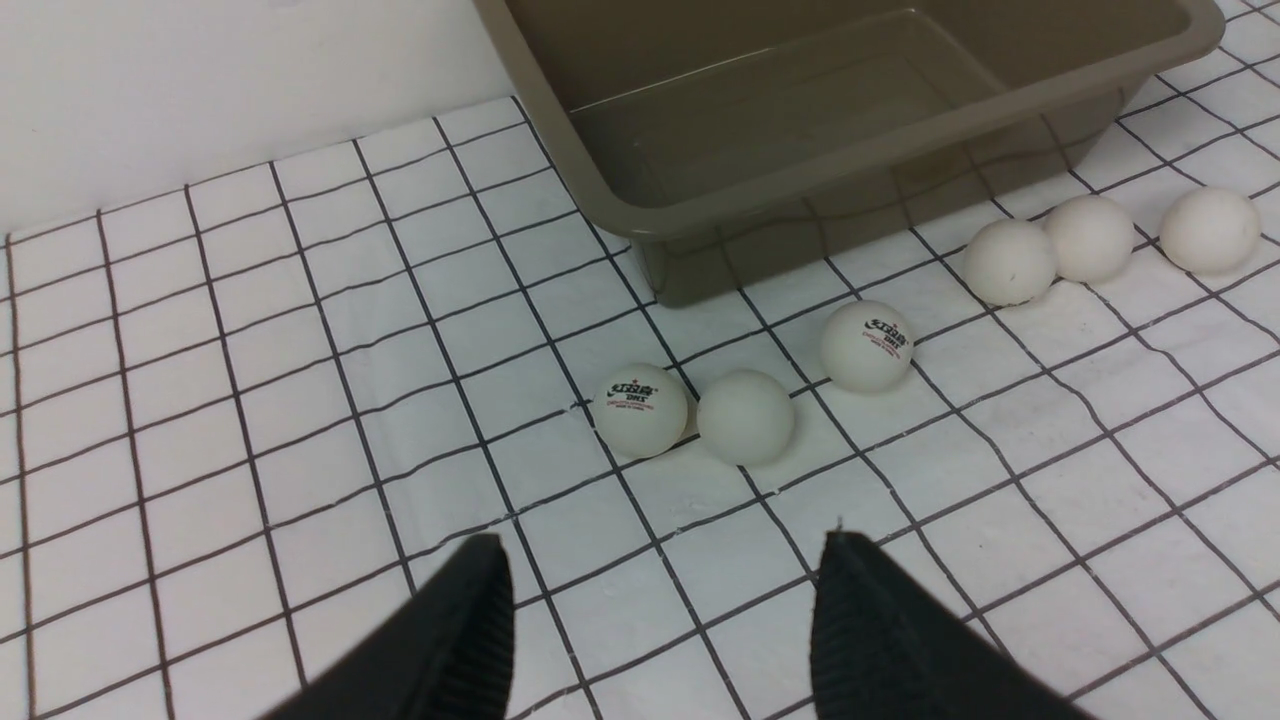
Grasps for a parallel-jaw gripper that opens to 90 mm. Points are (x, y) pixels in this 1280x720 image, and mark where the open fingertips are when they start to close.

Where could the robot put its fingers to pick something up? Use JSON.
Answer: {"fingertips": [[635, 504], [651, 358]]}

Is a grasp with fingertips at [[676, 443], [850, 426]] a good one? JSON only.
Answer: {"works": false, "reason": "blocked"}

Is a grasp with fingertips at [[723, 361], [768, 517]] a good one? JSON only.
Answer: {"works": true}

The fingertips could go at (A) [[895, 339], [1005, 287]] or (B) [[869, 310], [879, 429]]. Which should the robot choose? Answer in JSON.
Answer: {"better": "B", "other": "finger_hits_object"}

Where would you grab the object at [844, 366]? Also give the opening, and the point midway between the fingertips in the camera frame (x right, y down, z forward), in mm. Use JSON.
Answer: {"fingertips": [[793, 352], [931, 380]], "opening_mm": 60, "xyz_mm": [95, -3, 396]}

